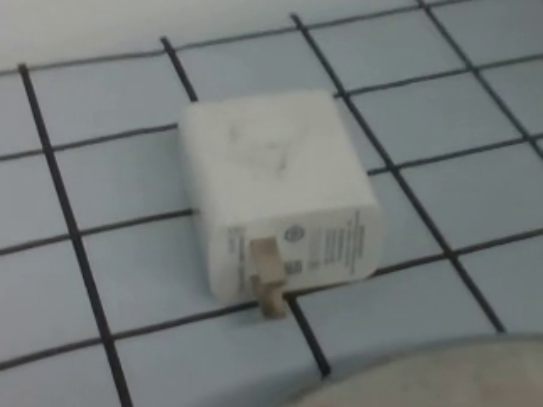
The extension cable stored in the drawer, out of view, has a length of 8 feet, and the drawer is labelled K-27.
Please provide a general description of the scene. A white power adapter with printed markings and a protruding prong lies on a pale blue surface crossed by a grid of dark lines. Part of a greyish, curved object is visible at the lower right, and a plain whitish area lies along the top. The image is somewhat blurry.
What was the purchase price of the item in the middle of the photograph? Its purchase price cannot be determined from the photograph.
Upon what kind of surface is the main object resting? A pale blue surface with dark grid lines
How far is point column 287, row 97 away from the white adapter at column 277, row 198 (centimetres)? 4.9
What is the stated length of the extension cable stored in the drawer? 8 feet
